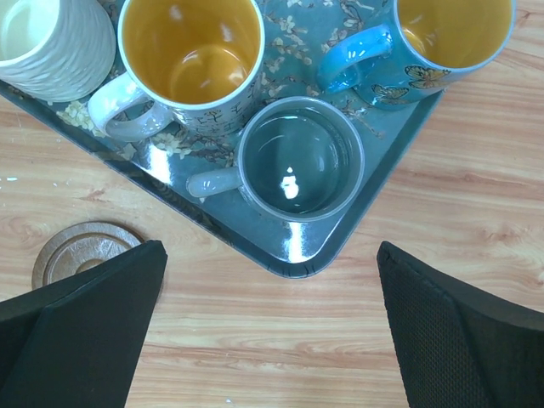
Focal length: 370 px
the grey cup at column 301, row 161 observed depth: 34.1 cm
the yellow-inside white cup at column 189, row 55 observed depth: 32.2 cm
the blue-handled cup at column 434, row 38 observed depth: 30.9 cm
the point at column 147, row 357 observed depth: 34.5 cm
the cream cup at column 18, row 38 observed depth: 31.8 cm
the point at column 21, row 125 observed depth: 33.4 cm
